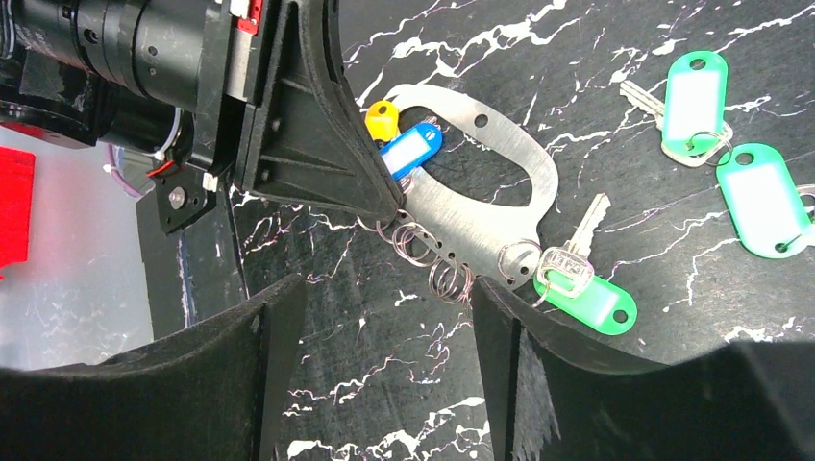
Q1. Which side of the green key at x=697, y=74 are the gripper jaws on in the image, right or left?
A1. Left

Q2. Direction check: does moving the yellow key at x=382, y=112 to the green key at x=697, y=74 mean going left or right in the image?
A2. Right

